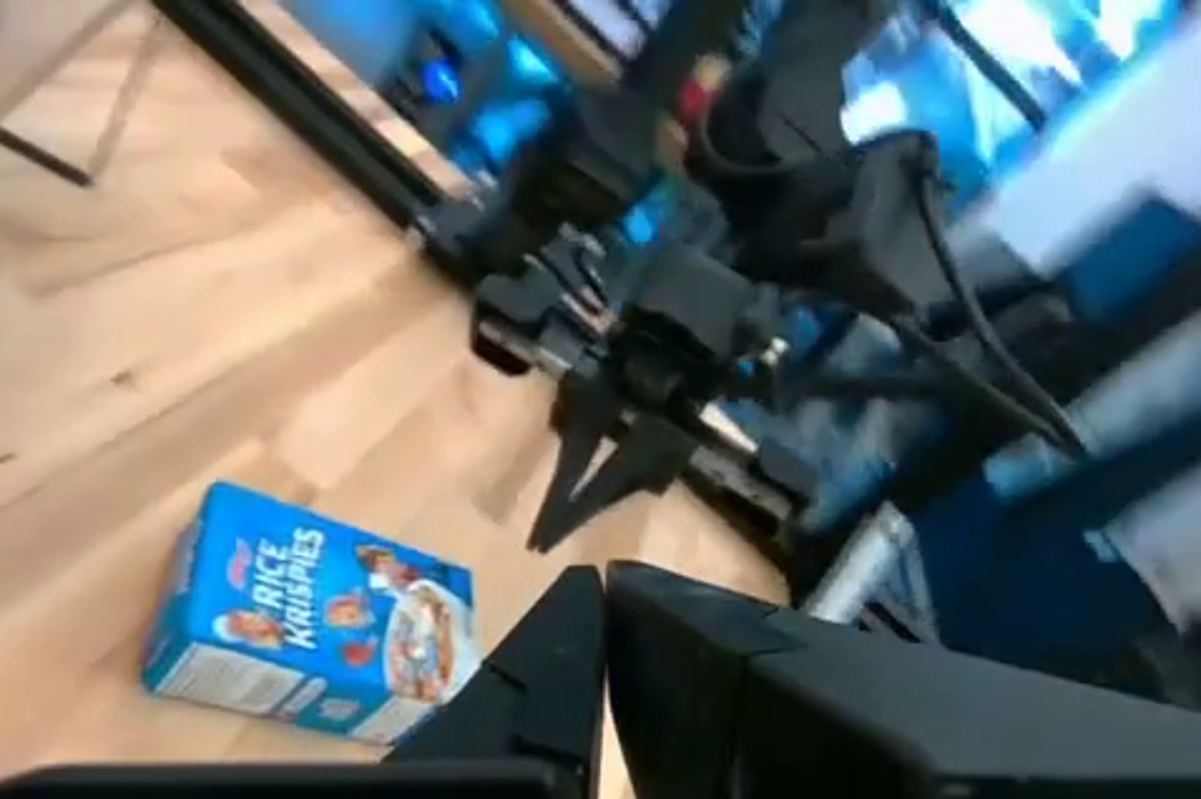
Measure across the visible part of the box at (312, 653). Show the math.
Real size ≈ 9.0 cm
Edges: (290, 723), (355, 527)
Size in the image = √((355 - 290)² + (723 - 527)²) = 206 px
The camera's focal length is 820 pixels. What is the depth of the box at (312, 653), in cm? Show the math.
Depth = focal length · real size / size in the image = 820 · 9.0 / 206 = 35.8 cm
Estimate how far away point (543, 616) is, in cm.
8.5
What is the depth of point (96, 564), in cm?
34.8
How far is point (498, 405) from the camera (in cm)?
66.4
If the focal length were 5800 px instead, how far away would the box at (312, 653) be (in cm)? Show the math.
Depth = focal length · real size / size in the image = 5800 · 9.0 / 206 = 253.4 cm
